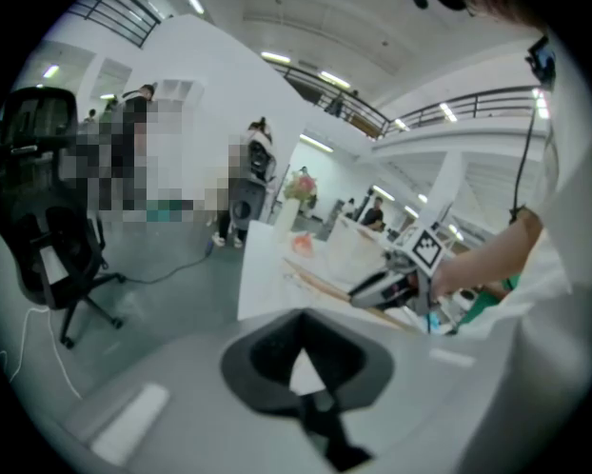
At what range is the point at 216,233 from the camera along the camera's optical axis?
5.324 feet

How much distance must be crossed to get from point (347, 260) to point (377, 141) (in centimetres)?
384.0

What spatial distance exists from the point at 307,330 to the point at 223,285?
133.9 centimetres

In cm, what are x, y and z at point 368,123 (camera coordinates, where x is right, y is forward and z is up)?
(189.3, 294.0, 302.6)

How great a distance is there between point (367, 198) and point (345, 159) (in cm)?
157.9

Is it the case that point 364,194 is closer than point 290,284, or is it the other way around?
point 290,284

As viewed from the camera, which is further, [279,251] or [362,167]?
[362,167]

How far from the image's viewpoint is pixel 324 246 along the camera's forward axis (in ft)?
2.684

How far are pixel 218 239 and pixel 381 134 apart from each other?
4495mm

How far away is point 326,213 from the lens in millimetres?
4766

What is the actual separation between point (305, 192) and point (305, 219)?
374.1 cm

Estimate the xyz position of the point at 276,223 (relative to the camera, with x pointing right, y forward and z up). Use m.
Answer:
(-0.088, 0.642, 0.062)

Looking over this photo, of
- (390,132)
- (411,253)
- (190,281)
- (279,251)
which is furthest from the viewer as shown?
(390,132)

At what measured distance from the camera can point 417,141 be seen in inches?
67.45

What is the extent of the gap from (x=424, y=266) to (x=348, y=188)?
190.32 inches

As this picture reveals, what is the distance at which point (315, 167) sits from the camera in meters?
4.118

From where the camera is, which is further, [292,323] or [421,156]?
[421,156]

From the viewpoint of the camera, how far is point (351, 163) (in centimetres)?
411.0

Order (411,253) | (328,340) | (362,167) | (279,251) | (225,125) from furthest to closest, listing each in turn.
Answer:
(362,167), (225,125), (279,251), (411,253), (328,340)

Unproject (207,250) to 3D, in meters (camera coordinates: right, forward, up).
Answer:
(-0.978, 1.455, -0.152)

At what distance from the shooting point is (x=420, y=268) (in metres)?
0.185

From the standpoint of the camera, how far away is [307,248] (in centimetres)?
63.3

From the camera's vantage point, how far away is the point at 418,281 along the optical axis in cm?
18.8
